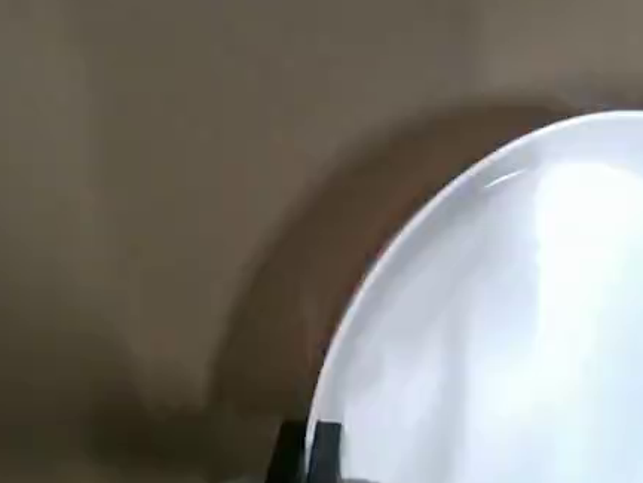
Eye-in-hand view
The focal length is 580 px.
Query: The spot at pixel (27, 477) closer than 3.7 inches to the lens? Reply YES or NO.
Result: NO
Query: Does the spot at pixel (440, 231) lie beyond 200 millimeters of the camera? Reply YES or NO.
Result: NO
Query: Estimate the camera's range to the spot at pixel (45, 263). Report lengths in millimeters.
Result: The camera is 130 millimeters from the spot at pixel (45, 263).
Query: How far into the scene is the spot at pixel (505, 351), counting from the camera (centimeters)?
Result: About 16.0 centimeters from the camera.
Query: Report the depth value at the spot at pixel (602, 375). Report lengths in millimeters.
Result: Looks like 172 millimeters.
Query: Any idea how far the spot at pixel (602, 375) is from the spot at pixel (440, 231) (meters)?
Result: Looks like 0.076 meters.
